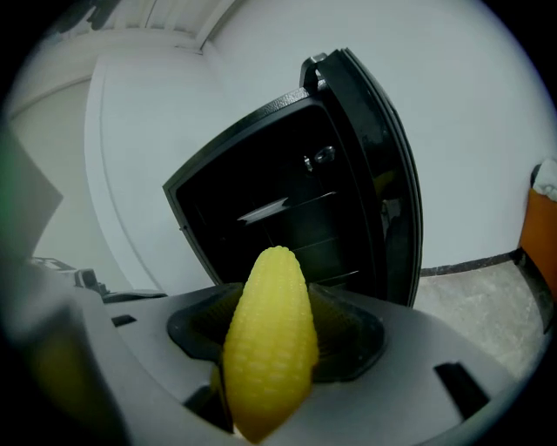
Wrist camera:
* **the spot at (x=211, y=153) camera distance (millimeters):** 200
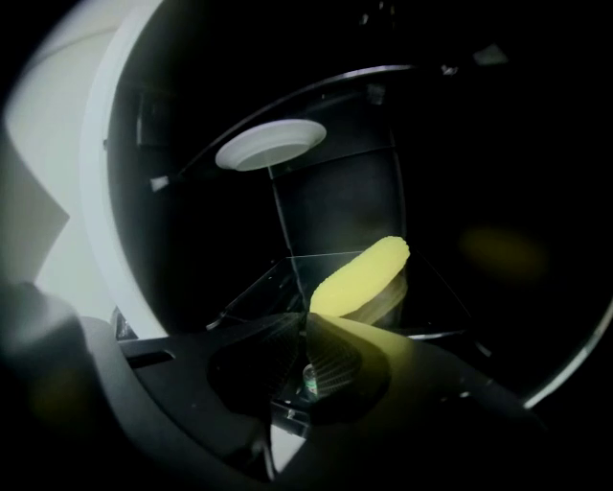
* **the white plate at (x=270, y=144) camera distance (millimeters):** 165
